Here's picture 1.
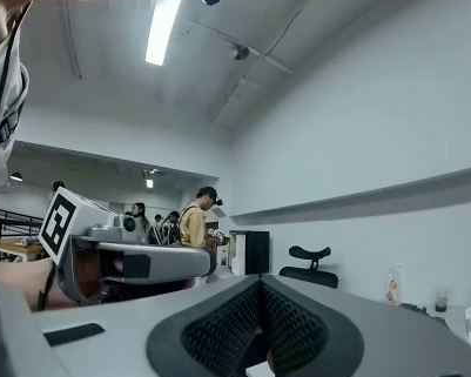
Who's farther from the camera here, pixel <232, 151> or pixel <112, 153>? pixel <232, 151>
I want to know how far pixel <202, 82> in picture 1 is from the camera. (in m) 2.47
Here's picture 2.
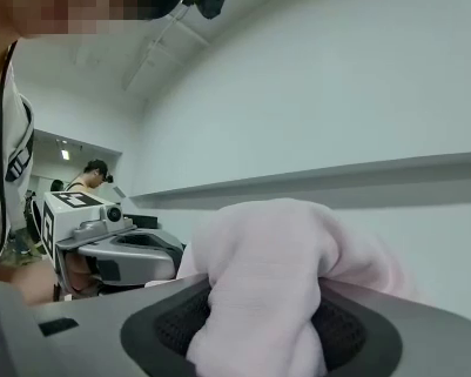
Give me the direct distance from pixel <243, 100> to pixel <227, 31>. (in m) 1.12
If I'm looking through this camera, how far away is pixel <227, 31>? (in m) 1.46
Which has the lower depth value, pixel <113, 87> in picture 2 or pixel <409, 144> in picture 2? pixel <409, 144> in picture 2
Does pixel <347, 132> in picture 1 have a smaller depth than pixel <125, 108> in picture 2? Yes.
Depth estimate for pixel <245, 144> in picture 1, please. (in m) 2.71
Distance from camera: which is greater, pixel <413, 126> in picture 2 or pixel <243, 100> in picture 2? pixel <243, 100> in picture 2
